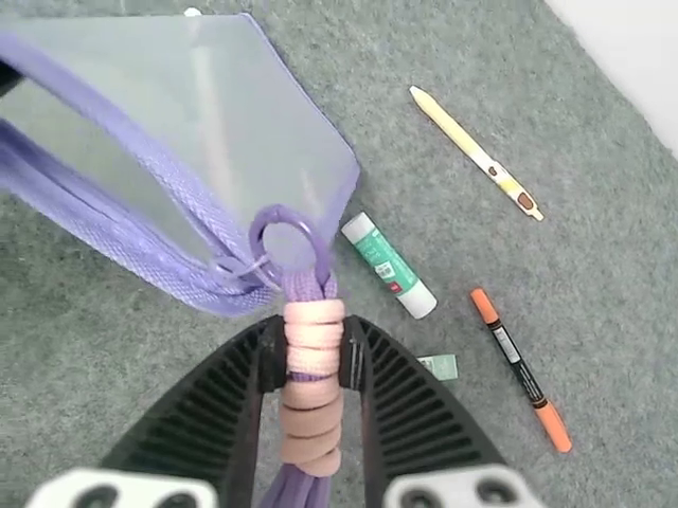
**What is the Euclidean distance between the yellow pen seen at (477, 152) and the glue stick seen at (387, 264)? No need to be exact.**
About 12 cm, straight-line.

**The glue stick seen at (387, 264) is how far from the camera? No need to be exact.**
The camera is 31 cm from the glue stick seen at (387, 264).

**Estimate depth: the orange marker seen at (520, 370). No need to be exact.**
It's about 34 cm away.

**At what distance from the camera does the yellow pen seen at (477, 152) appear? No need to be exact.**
Somewhere near 36 cm.

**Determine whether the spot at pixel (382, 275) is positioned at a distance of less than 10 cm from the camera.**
no

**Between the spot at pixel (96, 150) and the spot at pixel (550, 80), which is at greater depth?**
The spot at pixel (550, 80) is the farther one.

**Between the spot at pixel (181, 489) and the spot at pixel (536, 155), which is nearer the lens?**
Going with the spot at pixel (181, 489).

